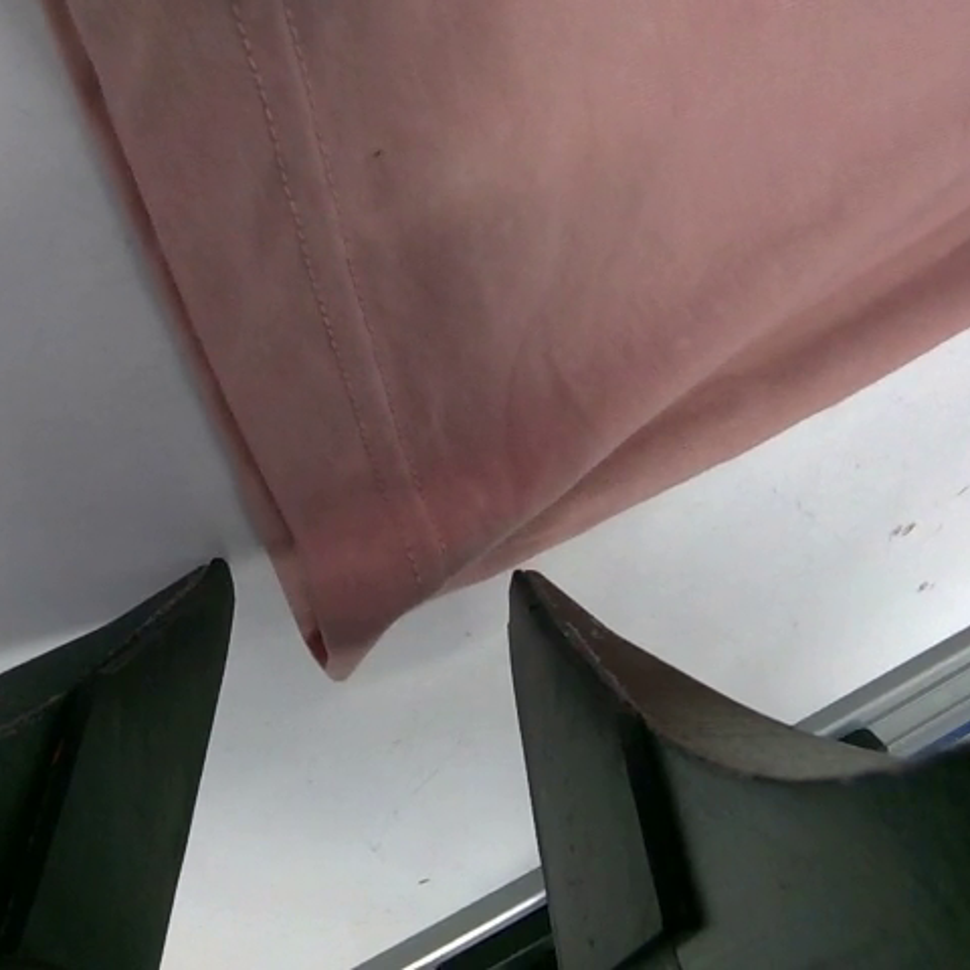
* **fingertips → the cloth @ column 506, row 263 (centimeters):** 6.3
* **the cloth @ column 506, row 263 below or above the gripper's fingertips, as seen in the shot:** above
